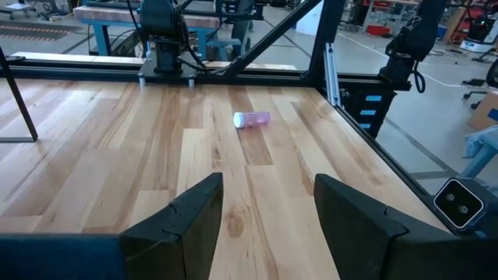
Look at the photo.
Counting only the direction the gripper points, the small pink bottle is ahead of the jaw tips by thirty-three centimetres.
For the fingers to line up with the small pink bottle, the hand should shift two centimetres left.
